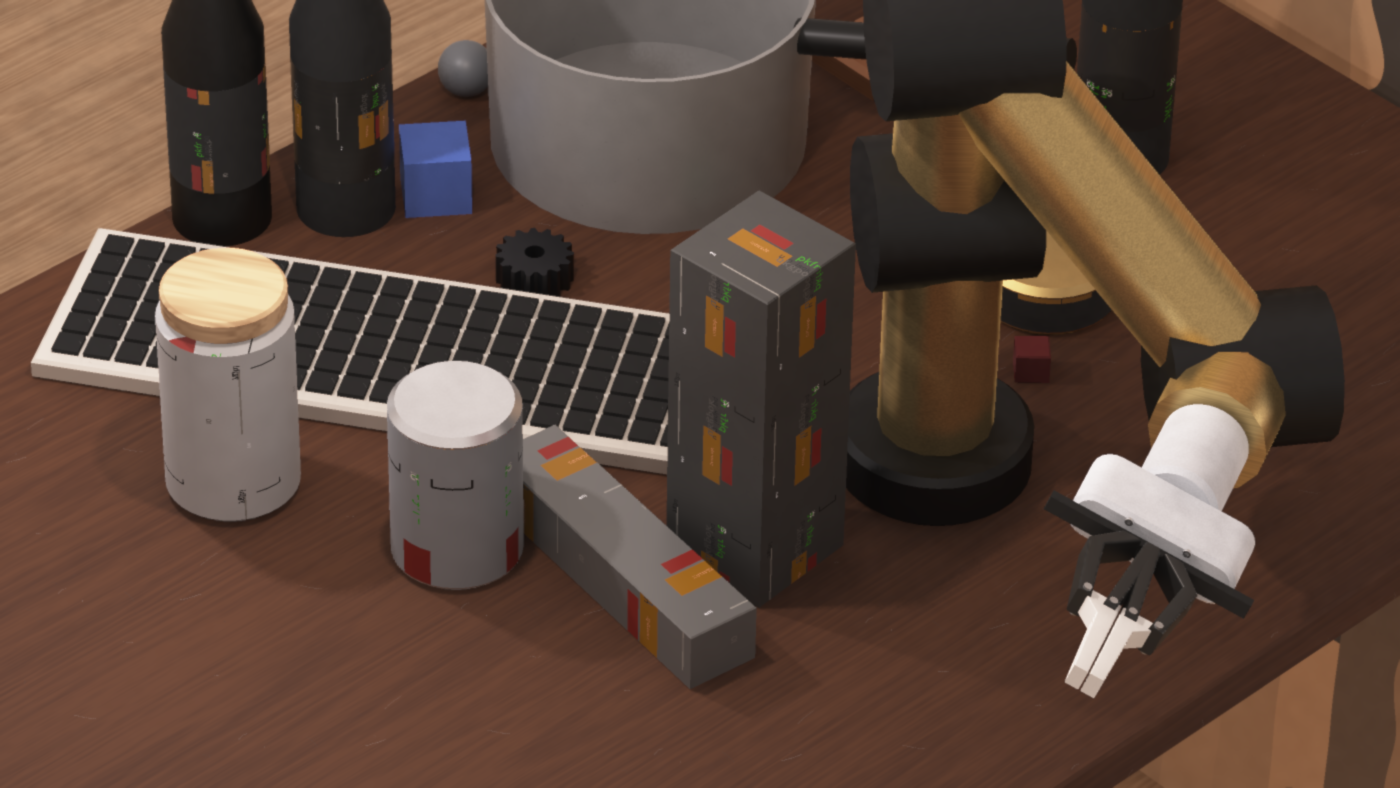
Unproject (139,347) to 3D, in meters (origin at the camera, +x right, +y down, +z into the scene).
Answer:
(-0.324, -0.027, 3.164)

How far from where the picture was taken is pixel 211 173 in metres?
3.23

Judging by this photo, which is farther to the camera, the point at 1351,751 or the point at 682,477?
the point at 1351,751

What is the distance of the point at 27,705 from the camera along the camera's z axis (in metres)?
2.95

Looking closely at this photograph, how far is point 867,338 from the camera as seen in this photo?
10.524ft

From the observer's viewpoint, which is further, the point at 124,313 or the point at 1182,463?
the point at 124,313

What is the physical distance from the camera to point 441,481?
9.764 ft

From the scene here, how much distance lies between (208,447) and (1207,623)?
56.1 centimetres

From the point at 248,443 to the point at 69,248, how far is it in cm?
143.7

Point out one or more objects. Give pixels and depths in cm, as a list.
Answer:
- box (632, 562): 299.3 cm
- block (435, 169): 327.0 cm

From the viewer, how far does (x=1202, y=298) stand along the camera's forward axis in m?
2.94

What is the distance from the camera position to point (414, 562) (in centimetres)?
302.3

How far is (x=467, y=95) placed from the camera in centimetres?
337.4

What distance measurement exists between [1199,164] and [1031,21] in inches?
19.48

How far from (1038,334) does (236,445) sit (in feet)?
1.62

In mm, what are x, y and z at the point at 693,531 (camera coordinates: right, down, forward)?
(-4, 76, 3030)

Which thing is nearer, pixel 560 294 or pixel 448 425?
pixel 448 425

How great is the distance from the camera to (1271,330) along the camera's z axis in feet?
9.69
